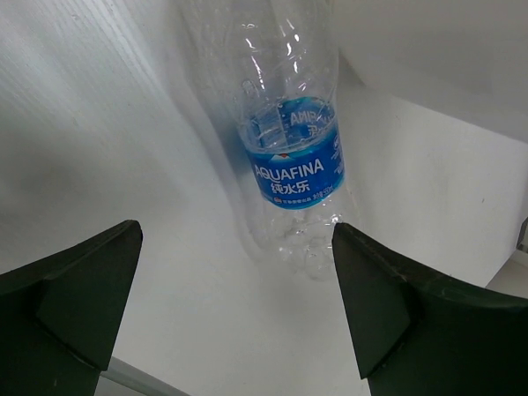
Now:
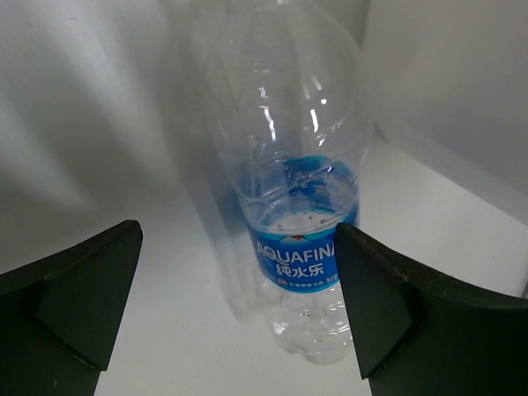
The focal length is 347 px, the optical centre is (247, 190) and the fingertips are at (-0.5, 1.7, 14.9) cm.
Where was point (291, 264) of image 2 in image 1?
[281, 181]
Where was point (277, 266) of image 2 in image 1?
[271, 185]
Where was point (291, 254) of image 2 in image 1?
[280, 172]
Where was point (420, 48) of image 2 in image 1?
out of view
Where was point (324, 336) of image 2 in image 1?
[321, 251]
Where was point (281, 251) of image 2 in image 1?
[272, 170]
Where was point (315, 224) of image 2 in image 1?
[297, 143]
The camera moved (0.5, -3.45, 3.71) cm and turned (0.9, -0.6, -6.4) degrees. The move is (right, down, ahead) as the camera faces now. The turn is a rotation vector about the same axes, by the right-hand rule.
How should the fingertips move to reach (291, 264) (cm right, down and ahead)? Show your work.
Match in image 1: (281, 181)
Lens distortion: small
Corrected for the turn = (281, 181) rotated by (-0.9, 0.6, 6.4) degrees = (285, 190)
Parallax in y = 190 - 264 = -74 px
Pixels from centre = 190 - 190 = 0 px
Depth = (focal length × move down - pixels from centre × move ahead) / parallax = (347 × (-3.45) - 0 × 3.71) / (-74) = (-1197.15 - 0) / (-74) = -1197.15 / (-74) = 16.2 cm
Right of the camera = (x - centre x) × depth / focal length = (291 - 247) × 16.2 / 347 = 2.1 cm
Down from the camera = (y - centre y) × depth / focal length = (264 - 190) × 16.2 / 347 = 3.5 cm
From the fingertips = (right, down, depth) - fingertips = (2.1, 3.5, 16.2) - (-0.5, 1.7, 14.9) = (2.6, 1.8, 1.3) cm
Would closing now pinch that exact spot? no
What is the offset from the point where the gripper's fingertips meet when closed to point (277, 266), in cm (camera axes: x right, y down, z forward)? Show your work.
Match in image 1: (271, 185)
Lens distortion: small
Corrected for the turn = (271, 185) rotated by (-0.9, 0.6, 6.4) degrees = (275, 193)
Parallax in y = 193 - 266 = -73 px
Pixels from centre = 193 - 190 = 3 px
Depth = (focal length × move down - pixels from centre × move ahead) / parallax = (347 × (-3.45) - 3 × 3.71) / (-73) = (-1197.15 - 11.13) / (-73) = -1208.28 / (-73) = 16.6 cm
Right of the camera = (x - centre x) × depth / focal length = (277 - 247) × 16.6 / 347 = 1.4 cm
Down from the camera = (y - centre y) × depth / focal length = (266 - 190) × 16.6 / 347 = 3.6 cm
From the fingertips = (right, down, depth) - fingertips = (1.4, 3.6, 16.6) - (-0.5, 1.7, 14.9) = (1.9, 1.9, 1.7) cm
Would closing now pinch that exact spot? no
